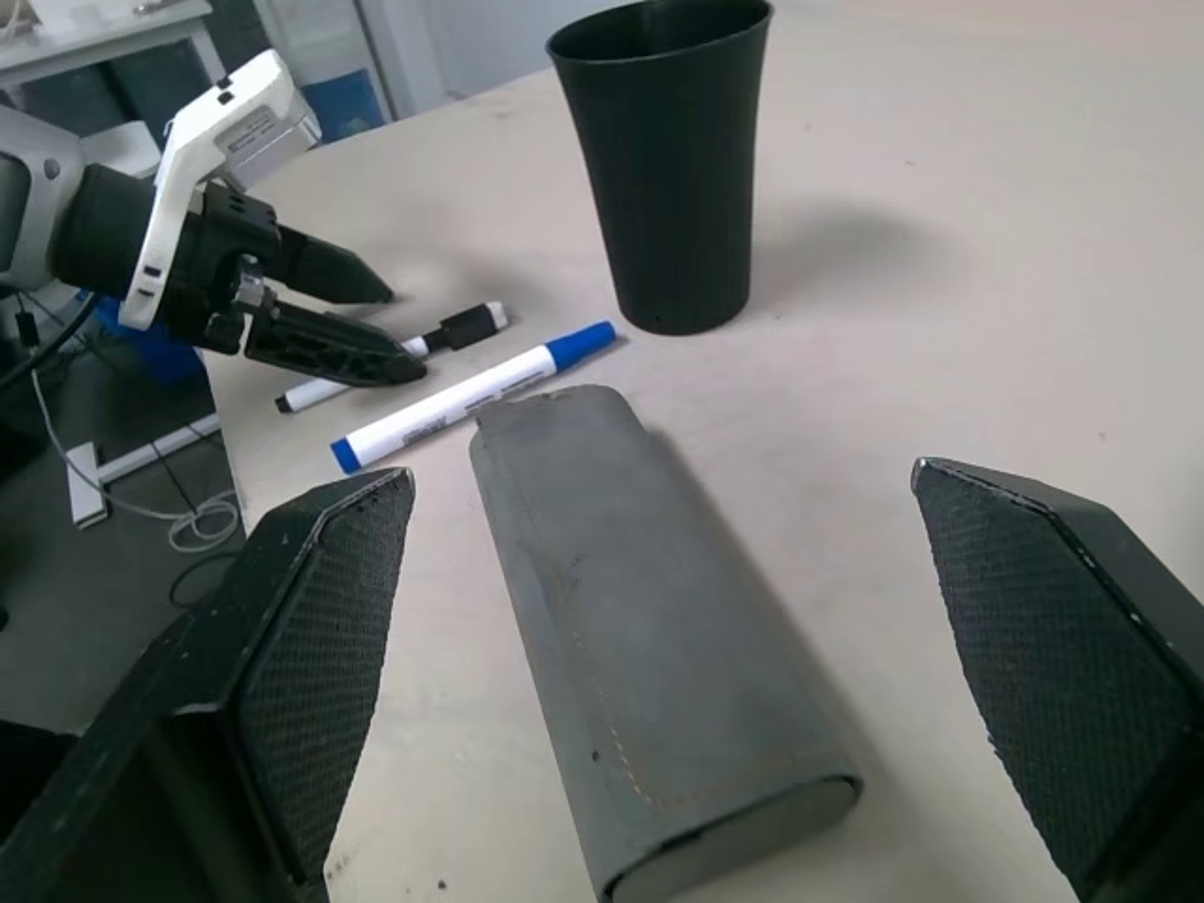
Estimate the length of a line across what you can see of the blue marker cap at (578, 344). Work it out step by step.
Real size ~ 3.0 cm
Endpoints: (554, 357), (613, 327)
Size in pixels = sqrt((613 - 554)**2 + (357 - 327)**2) = 66 px
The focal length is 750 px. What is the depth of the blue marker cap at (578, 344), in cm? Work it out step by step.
Distance = focal length * real size / size in pixels = 750 * 3.0 / 66 = 34.1 cm
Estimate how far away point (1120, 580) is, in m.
0.07
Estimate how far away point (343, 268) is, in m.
0.37
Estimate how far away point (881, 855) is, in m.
0.16
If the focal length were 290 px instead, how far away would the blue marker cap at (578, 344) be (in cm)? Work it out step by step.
Distance = focal length * real size / size in pixels = 290 * 3.0 / 66 = 13.2 cm
